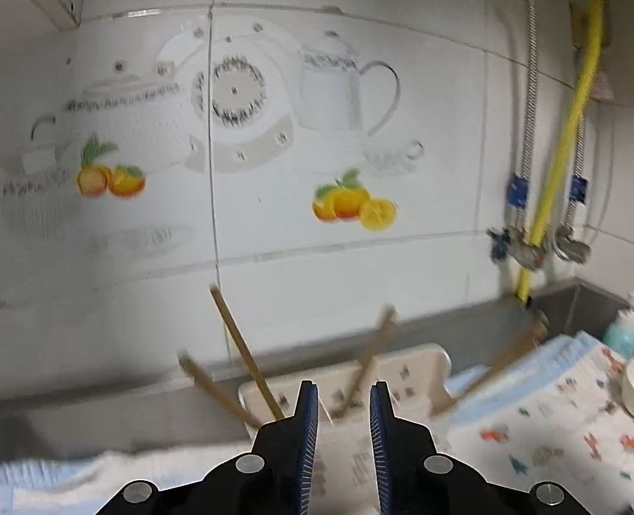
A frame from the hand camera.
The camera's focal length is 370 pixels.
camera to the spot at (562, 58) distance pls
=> Approximately 17.2 inches
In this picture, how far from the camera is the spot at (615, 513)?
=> Approximately 9.1 inches
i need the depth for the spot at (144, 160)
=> Approximately 11.6 inches
